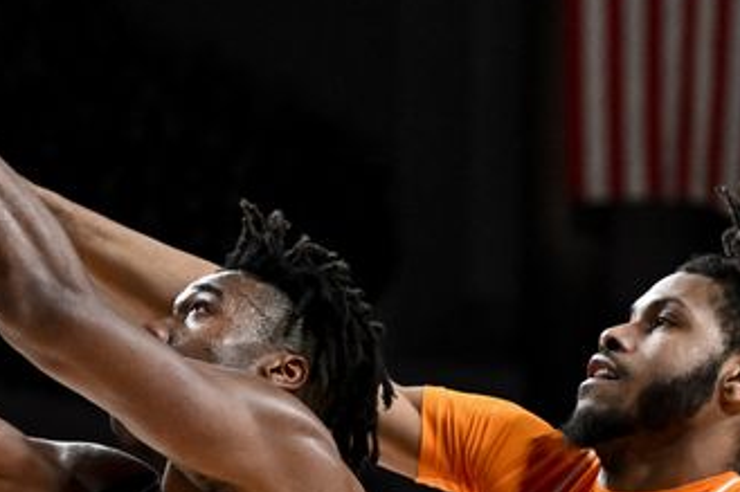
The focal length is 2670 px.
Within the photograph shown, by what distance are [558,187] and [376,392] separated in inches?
620

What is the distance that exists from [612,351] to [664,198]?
48.4ft

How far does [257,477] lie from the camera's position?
140 inches

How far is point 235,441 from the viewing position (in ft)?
11.5

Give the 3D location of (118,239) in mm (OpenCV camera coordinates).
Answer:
(-421, -12, 4453)

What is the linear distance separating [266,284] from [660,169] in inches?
594

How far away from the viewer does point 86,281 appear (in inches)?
138

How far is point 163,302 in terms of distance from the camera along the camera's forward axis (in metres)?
4.41

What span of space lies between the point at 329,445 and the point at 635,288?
51.7ft

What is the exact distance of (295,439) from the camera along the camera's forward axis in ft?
11.8

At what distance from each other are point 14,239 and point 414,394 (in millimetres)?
1411

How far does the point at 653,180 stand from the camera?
62.0ft

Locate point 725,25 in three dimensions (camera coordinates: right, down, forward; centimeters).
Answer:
(249, -154, 1892)

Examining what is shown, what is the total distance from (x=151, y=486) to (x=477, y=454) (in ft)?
2.36

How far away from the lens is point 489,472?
4570mm

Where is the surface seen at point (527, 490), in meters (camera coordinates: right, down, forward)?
(0.27, 0.42, 4.53)

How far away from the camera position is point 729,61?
18916 millimetres

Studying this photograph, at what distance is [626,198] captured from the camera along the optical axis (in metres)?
19.0
